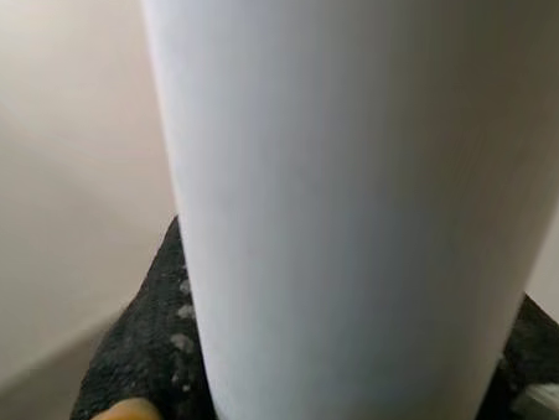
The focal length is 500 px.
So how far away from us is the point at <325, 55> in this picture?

4.5cm

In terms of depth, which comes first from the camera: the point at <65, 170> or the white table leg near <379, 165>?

the white table leg near <379, 165>

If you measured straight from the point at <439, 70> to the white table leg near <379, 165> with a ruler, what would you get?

1.0cm

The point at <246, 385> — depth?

6.0cm

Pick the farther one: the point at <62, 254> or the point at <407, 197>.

the point at <62, 254>

